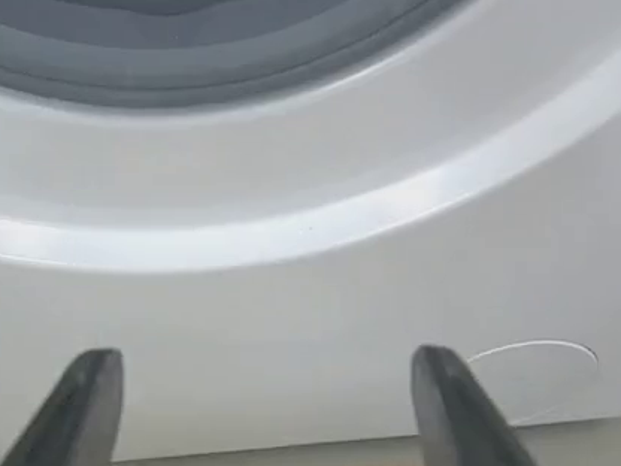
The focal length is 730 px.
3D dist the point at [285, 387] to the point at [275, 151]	17 cm
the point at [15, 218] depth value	34 cm
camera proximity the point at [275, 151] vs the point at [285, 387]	The point at [275, 151]
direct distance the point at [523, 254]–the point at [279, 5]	17 cm
